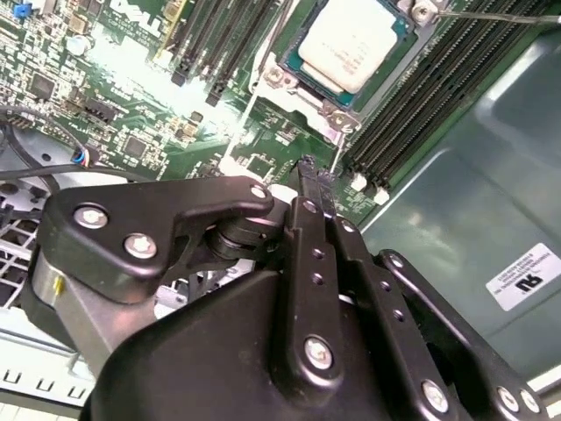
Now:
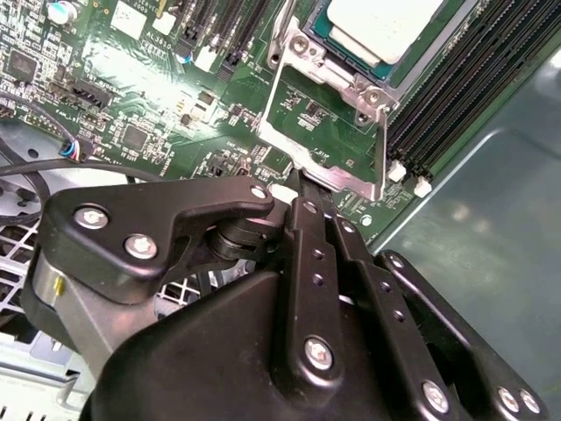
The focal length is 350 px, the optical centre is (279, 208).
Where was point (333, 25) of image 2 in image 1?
[303, 61]
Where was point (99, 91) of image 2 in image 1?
[106, 108]
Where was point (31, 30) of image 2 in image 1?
[51, 57]
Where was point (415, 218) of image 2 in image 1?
[376, 223]
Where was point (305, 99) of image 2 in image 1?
[281, 119]
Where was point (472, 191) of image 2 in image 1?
[422, 201]
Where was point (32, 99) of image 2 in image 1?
[49, 113]
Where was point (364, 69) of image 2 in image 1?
[330, 96]
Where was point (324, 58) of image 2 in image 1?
[297, 86]
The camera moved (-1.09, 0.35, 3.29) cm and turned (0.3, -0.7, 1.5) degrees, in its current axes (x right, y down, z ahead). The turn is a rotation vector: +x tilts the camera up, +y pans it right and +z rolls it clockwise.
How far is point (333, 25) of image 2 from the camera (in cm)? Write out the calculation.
In image 1: (303, 61)
Lens distortion: small
With the camera's turn undone = (303, 61) rotated by (-0.3, 0.7, -1.5) degrees = (303, 62)
Disparity in y = 62 - 25 = 37 px
Pixels from centre = 62 - 208 = -146 px
Depth = (focal length * move down - pixels from centre * move ahead) / disparity = (350 * 0.35 - (-146) * 3.29) / 37 = (122.5 - (-480.34)) / 37 = 602.84 / 37 = 16.3 cm
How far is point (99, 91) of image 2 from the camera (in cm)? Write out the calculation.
In image 1: (106, 108)
Lens distortion: small
With the camera's turn undone = (106, 108) rotated by (-0.3, 0.7, -1.5) degrees = (109, 115)
Disparity in y = 115 - 91 = 24 px
Pixels from centre = 115 - 208 = -93 px
Depth = (focal length * move down - pixels from centre * move ahead) / disparity = (350 * 0.35 - (-93) * 3.29) / 24 = (122.5 - (-305.97)) / 24 = 428.47 / 24 = 17.9 cm
